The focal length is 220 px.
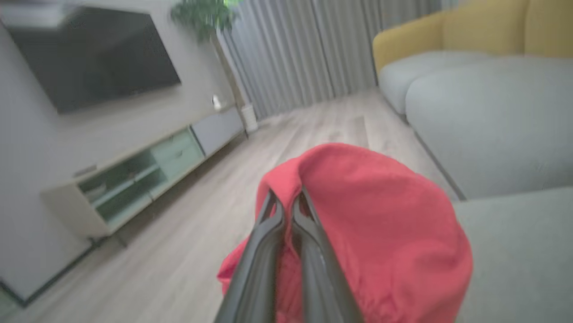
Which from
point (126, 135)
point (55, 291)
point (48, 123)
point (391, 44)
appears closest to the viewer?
point (55, 291)

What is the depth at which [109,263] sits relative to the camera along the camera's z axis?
4.073ft

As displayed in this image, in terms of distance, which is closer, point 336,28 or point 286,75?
point 336,28

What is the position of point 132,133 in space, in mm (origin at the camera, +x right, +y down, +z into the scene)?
(-1317, -327, 1828)

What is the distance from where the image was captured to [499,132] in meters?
0.523

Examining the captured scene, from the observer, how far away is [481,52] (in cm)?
144.1

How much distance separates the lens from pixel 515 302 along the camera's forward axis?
19.2 centimetres

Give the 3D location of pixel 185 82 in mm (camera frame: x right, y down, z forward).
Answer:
(-1165, -1018, 2485)

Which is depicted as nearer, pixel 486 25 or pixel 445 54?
pixel 486 25

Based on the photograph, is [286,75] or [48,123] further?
[286,75]

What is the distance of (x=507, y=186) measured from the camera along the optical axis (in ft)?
1.531

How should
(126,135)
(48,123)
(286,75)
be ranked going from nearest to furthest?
(48,123), (126,135), (286,75)

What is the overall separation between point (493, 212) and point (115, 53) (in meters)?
2.424

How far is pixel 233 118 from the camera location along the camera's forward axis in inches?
104.02

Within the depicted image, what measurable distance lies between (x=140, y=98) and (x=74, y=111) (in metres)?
0.614

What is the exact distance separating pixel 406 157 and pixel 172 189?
1.986 metres

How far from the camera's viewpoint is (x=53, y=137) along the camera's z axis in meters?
1.337

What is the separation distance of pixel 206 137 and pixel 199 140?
10.5 cm

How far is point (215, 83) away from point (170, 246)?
241.8 cm

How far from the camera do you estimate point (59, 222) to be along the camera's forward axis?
51.47 inches

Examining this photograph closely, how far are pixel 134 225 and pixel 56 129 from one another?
0.811 meters

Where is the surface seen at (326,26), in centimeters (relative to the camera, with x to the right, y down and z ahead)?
(55.2, -205.6, 305.6)

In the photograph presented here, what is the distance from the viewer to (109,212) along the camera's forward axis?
139.8 cm
